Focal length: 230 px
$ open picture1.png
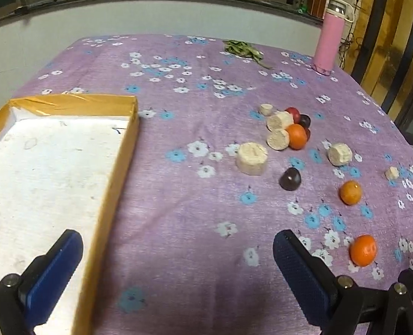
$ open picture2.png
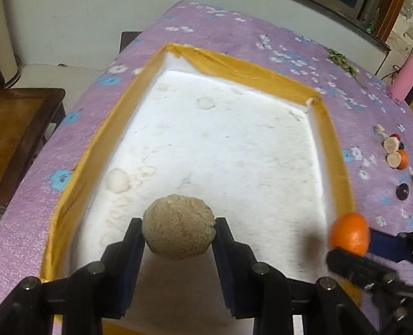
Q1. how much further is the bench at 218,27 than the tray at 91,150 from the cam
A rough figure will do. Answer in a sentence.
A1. Subtracting the depth of the tray at 91,150 from that of the bench at 218,27 gives 29cm.

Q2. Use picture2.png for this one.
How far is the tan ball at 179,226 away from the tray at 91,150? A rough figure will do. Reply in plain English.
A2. Straight-line distance, the tan ball at 179,226 to the tray at 91,150: 9cm.

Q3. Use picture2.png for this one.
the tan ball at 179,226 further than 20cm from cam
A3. no

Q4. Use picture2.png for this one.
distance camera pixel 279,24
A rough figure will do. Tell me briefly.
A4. The distance from the camera to pixel 279,24 is 109cm.

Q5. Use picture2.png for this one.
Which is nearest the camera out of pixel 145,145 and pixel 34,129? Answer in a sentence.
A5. The nearer to the camera, of pixel 145,145 and pixel 34,129, is pixel 145,145.

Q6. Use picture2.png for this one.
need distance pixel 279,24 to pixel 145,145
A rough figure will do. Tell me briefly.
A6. Taking depth into account, pixel 279,24 and pixel 145,145 are 128cm apart.

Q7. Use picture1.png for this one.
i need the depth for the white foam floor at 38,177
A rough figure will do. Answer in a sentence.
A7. Judging by eye, the white foam floor at 38,177 is 22cm from the camera.

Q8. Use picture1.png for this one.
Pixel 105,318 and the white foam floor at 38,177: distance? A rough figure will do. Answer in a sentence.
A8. distance from pixel 105,318 to the white foam floor at 38,177 is roughly 18cm

